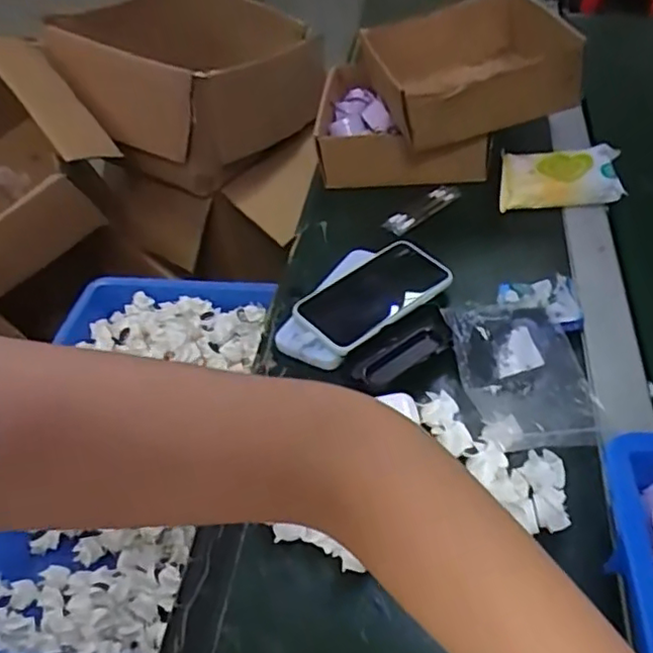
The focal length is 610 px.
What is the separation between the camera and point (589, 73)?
4.557 feet

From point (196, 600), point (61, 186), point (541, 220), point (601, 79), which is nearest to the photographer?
point (196, 600)

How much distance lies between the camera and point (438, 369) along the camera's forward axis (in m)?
0.53

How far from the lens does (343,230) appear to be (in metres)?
0.70

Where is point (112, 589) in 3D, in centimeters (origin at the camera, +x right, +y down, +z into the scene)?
(-23.0, 28.6, 66.6)

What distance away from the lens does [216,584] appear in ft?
1.42

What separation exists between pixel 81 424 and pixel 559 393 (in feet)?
1.35

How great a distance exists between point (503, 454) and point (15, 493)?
0.35m

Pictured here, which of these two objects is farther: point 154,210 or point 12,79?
point 154,210

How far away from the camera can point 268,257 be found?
59.14 inches

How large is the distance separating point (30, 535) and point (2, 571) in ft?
0.16

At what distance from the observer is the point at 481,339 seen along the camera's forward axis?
527 millimetres

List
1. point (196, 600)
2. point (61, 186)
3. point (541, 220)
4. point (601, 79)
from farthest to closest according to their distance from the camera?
point (601, 79) > point (61, 186) > point (541, 220) > point (196, 600)

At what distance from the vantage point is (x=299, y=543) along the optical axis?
17.36 inches

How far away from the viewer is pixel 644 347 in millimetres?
558

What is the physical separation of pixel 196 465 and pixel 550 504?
0.30 metres

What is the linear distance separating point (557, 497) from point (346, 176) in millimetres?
489

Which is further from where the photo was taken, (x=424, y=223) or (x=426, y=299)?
(x=424, y=223)

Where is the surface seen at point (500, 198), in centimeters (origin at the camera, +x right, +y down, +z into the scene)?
(20.2, -14.7, 69.4)

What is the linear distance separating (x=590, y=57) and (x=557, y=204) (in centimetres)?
90.9

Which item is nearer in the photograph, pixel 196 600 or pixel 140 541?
pixel 196 600

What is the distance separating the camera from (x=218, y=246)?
148.8 centimetres

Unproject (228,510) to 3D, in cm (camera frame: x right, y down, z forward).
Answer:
(-3.9, 7.4, 24.4)
